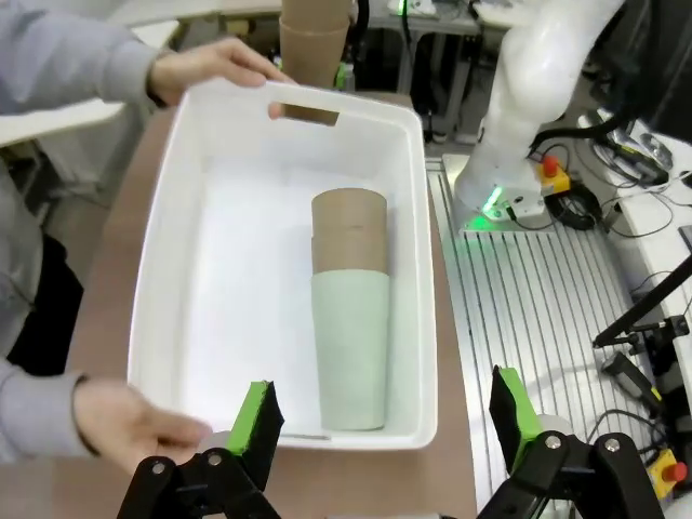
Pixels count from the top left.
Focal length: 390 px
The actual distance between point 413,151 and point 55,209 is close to 226 cm.
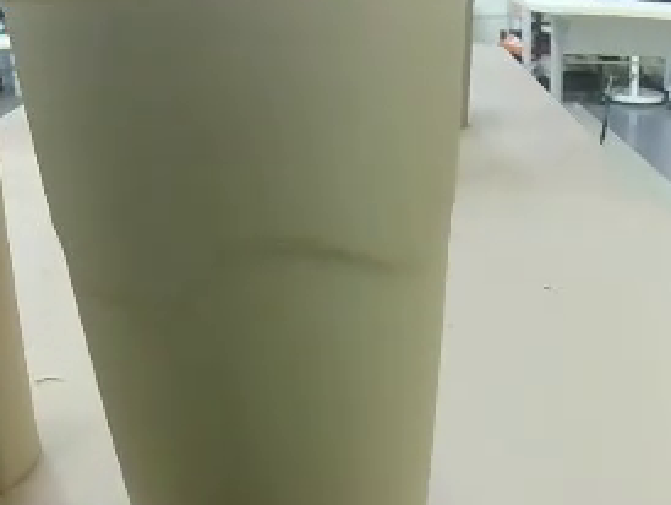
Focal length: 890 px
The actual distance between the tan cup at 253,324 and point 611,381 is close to 23 cm.
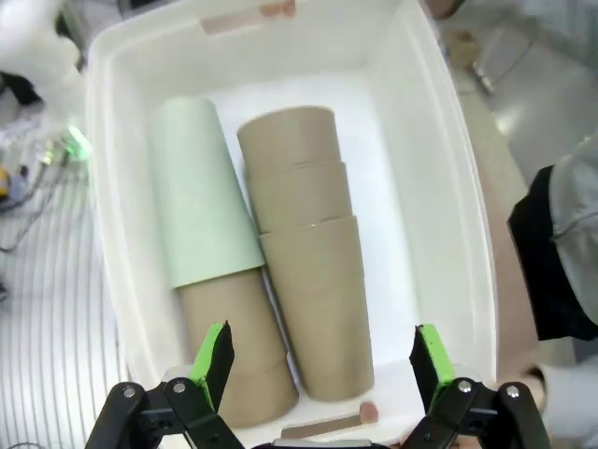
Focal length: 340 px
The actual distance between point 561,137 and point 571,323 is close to 219 cm.
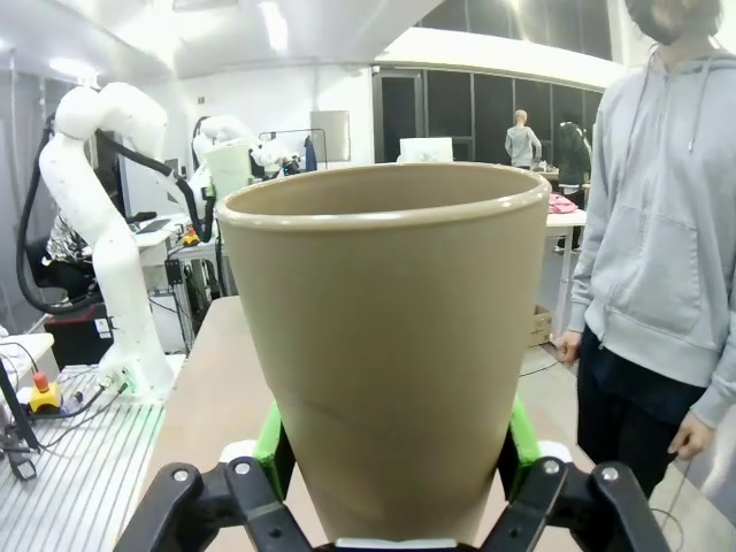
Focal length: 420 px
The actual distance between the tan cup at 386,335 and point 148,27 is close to 472 cm.
